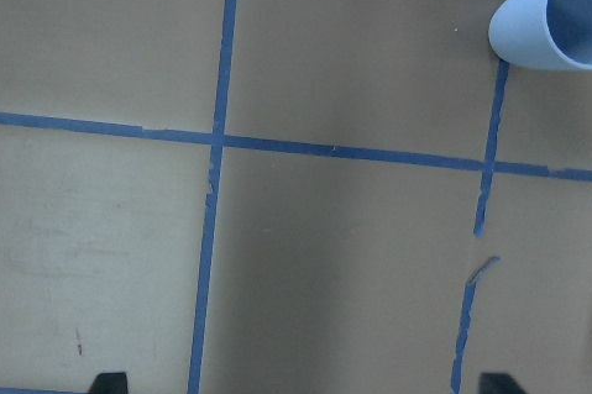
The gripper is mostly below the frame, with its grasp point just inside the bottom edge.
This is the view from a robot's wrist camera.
Prompt: Looking at the wrist feed, should the fingers be moved up or down to point at the cup @ [579, 17]?
Response: Up

Prompt: Which direction, left or right, aligns the end effector with the cup @ [579, 17]?
Response: Right

Prompt: Give the along-axis distance from the fingertip plane to the cup @ [579, 17]. Measure in mm. Roughly is fine.
Response: 307 mm

